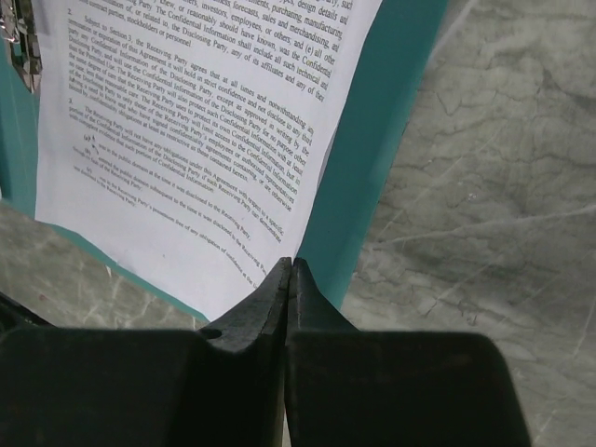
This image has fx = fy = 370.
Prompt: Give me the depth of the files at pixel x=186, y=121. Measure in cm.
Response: 19.0 centimetres

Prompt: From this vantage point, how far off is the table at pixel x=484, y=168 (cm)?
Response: 14.2 centimetres

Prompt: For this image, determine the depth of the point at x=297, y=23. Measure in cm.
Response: 15.0 centimetres

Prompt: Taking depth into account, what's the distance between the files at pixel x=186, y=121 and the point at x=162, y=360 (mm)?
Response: 178 millimetres

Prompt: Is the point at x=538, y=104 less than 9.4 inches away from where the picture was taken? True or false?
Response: true

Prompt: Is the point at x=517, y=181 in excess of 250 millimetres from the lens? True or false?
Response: false

